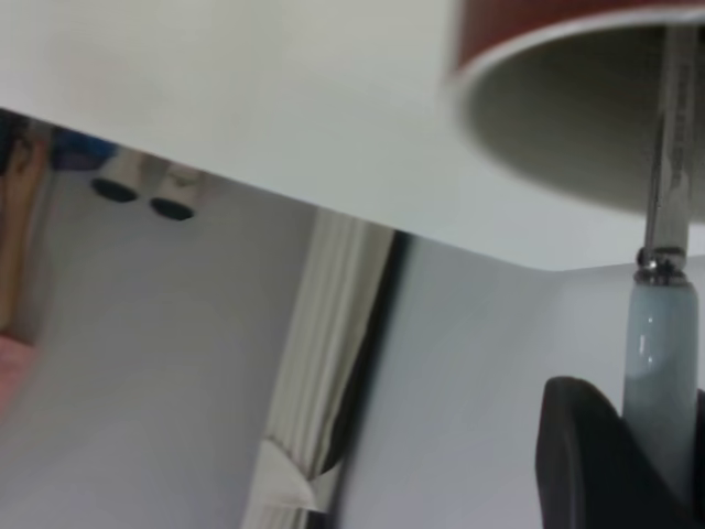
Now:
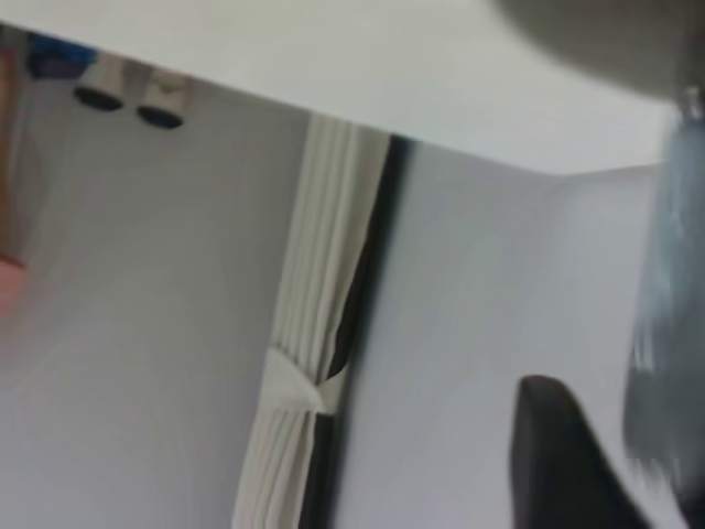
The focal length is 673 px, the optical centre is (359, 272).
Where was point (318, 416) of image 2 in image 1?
[310, 513]
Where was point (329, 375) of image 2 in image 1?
[323, 469]
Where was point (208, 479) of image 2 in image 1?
out of view
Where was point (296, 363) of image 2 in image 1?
[290, 456]
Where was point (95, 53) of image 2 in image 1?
[115, 148]
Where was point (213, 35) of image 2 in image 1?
[230, 138]
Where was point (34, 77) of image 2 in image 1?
[55, 168]
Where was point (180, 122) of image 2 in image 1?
[191, 214]
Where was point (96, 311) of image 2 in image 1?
[93, 396]
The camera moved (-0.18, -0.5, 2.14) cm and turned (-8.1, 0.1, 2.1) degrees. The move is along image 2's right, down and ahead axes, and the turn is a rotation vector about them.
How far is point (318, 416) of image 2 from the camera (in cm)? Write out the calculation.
In image 1: (310, 513)
Lens distortion: small
Without the rotation = (310, 513) rotated by (8.1, -0.1, -2.1) degrees = (318, 412)
Disparity in y = 412 − 416 = -4 px, too small to triangulate
Estimated depth ≈ 119.2 cm
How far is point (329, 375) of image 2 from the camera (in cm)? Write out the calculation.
In image 1: (323, 469)
Lens distortion: small
Without the rotation = (323, 469) rotated by (8.1, -0.1, -2.1) degrees = (328, 370)
Disparity in y = 370 − 375 = -5 px, too small to triangulate
Estimated depth ≈ 119.9 cm
